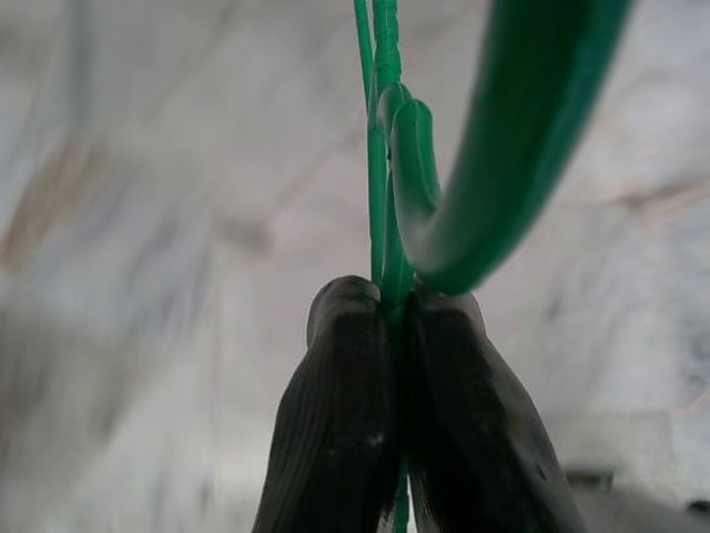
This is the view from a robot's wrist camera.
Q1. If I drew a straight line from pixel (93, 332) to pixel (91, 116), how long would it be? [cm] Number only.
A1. 42.0

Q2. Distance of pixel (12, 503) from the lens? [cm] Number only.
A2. 77.7

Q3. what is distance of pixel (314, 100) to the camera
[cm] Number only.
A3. 82.7

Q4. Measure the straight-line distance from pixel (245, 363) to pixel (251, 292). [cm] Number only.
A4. 11.8

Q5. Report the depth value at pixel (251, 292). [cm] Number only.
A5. 75.7

